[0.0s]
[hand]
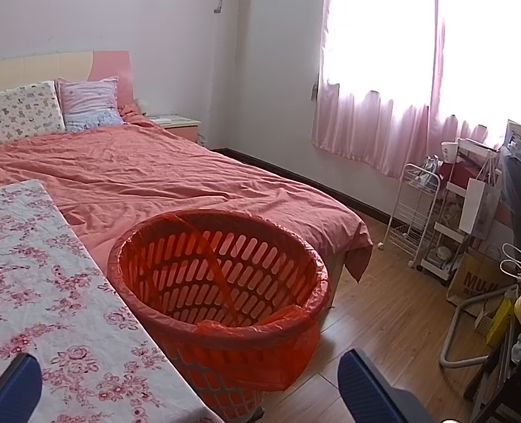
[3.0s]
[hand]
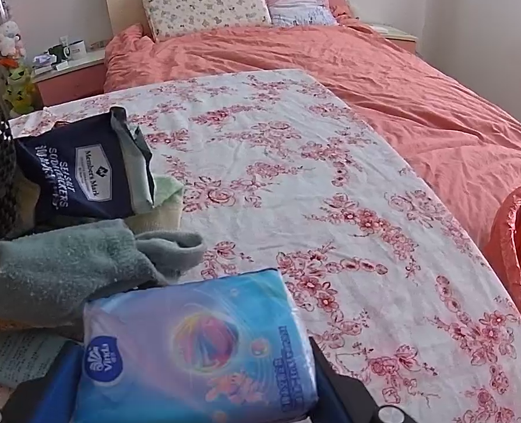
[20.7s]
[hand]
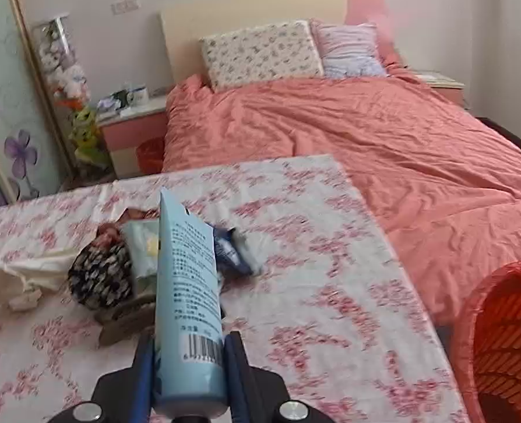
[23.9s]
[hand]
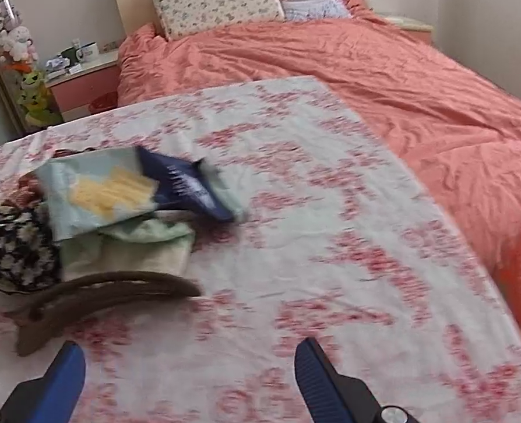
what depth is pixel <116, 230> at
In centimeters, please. About 17 cm
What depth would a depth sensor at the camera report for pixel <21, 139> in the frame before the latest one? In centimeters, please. About 167 cm
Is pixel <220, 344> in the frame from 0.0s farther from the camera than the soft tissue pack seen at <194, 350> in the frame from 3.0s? Yes
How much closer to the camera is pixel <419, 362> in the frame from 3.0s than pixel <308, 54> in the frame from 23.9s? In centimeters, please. 122 cm
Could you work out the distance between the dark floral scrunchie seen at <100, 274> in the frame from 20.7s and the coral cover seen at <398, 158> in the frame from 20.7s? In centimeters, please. About 106 cm
